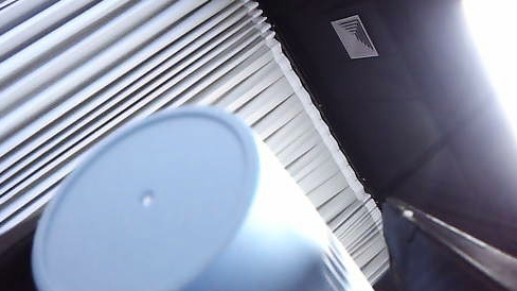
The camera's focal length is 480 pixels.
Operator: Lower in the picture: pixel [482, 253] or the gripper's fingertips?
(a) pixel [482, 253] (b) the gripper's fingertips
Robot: a
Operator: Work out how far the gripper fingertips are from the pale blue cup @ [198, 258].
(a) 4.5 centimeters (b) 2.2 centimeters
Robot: a
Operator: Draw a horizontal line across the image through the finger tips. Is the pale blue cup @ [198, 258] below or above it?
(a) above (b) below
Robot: b
